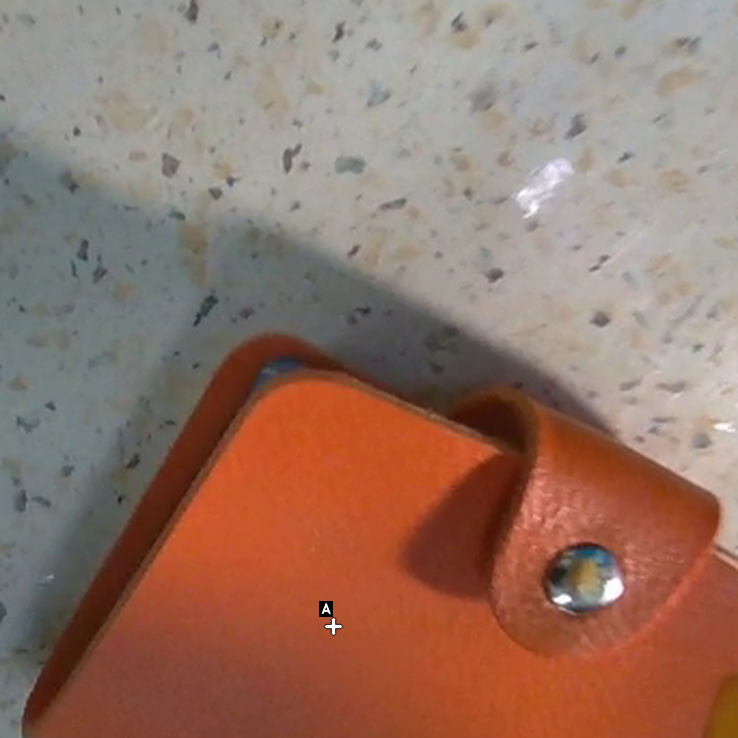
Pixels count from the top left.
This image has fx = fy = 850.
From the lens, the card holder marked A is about 11.4 cm away.
